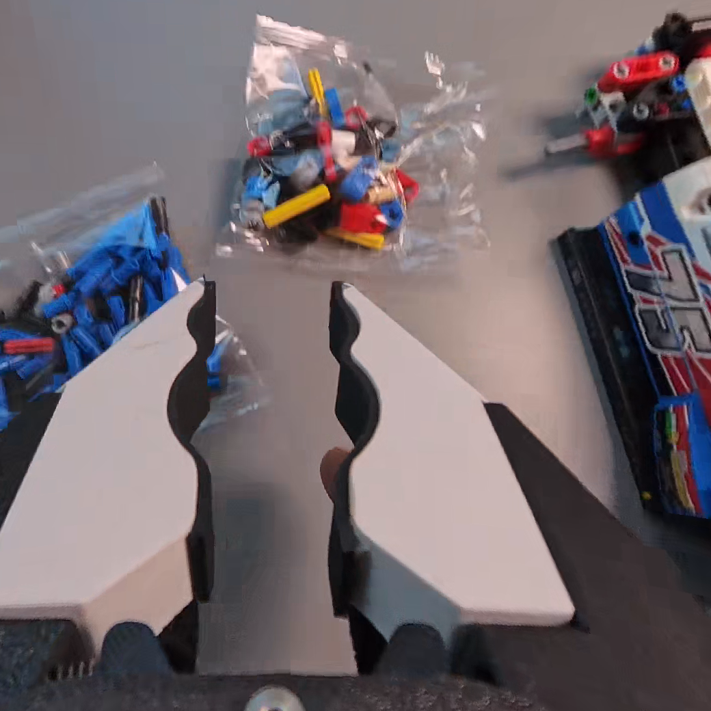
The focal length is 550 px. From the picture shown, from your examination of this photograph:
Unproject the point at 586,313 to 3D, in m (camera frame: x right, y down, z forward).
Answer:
(0.076, -0.015, 0.201)

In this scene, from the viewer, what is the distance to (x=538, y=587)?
0.229 feet

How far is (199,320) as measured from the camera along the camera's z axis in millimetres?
116

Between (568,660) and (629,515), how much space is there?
145 millimetres

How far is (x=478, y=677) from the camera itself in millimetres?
68

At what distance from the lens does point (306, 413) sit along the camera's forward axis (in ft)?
0.597

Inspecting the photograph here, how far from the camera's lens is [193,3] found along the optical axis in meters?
0.205

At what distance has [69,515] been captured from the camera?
0.069 meters

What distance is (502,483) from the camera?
83 mm

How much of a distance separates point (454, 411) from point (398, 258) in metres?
0.110

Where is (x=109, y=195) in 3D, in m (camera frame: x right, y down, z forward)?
(-0.089, -0.058, 0.184)

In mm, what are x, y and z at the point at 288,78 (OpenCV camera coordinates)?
(-26, -103, 199)

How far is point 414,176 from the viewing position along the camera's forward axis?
0.670ft

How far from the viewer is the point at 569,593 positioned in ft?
0.229

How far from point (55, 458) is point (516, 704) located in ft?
0.214
